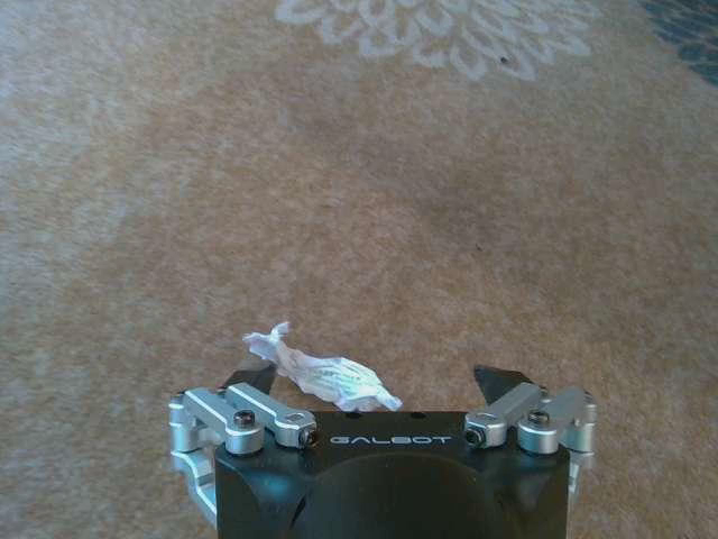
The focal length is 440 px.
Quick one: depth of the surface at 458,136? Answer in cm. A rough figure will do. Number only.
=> 36
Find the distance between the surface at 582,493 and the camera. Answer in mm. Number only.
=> 229
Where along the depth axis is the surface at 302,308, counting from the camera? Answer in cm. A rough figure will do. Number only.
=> 26
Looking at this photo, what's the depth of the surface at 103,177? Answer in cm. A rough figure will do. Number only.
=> 28
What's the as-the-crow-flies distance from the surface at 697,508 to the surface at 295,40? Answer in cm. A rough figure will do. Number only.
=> 44
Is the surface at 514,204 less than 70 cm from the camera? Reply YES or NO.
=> YES
